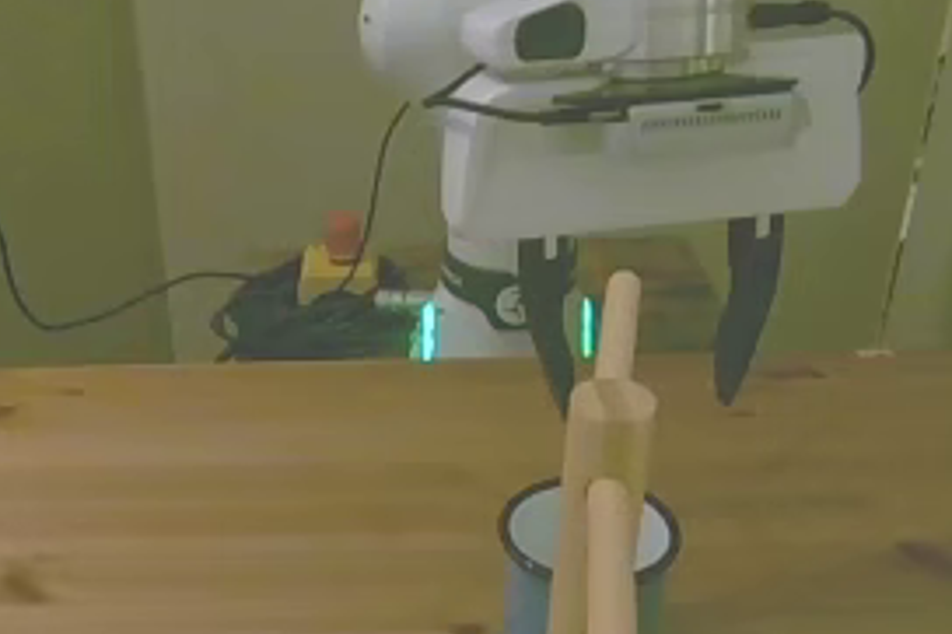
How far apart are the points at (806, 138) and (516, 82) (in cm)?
14.3
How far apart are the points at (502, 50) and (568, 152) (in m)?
0.060
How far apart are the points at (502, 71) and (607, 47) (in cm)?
4.5
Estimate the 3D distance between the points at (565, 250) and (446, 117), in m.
0.083
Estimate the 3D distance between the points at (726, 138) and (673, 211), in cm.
4.0
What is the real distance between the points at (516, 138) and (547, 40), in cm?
4.7
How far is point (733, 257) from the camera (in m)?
0.659
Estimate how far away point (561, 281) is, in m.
0.653
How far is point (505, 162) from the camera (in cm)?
62.2
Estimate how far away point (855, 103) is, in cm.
63.1
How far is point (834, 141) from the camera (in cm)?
63.6
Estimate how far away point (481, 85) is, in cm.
60.9
